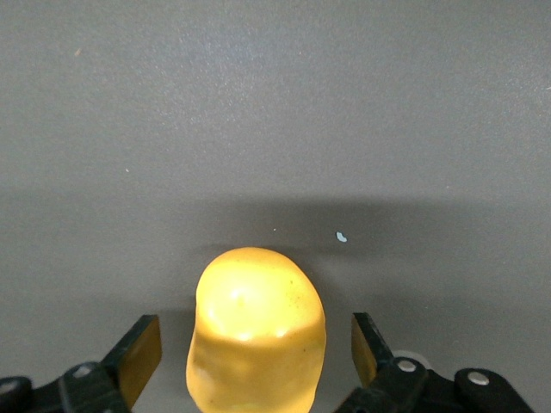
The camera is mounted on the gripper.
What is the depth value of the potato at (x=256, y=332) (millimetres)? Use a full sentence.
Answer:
Looking through the camera, the potato at (x=256, y=332) is about 138 mm away.
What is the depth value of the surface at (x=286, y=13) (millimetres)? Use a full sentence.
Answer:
Looking through the camera, the surface at (x=286, y=13) is about 161 mm away.
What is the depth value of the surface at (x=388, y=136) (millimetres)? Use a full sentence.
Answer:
Looking through the camera, the surface at (x=388, y=136) is about 169 mm away.
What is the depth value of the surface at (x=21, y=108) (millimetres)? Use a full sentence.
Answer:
Looking through the camera, the surface at (x=21, y=108) is about 169 mm away.
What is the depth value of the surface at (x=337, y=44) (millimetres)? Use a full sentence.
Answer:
Looking through the camera, the surface at (x=337, y=44) is about 163 mm away.
